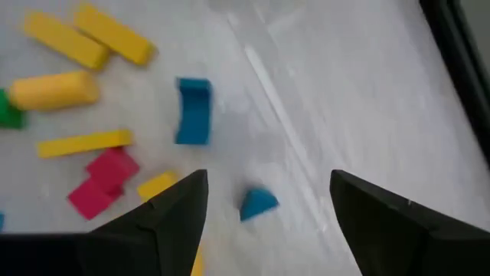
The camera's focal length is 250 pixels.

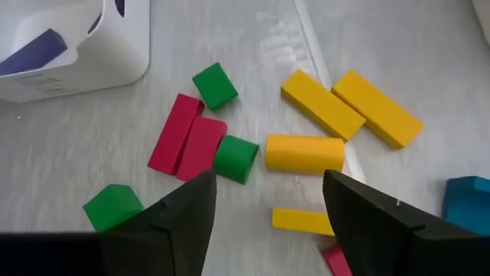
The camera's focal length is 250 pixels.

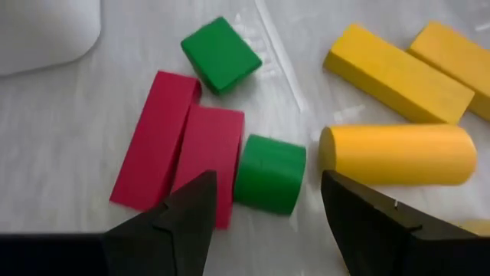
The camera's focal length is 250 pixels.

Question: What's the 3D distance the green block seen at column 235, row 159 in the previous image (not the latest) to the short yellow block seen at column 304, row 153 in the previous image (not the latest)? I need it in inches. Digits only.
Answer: 2.2

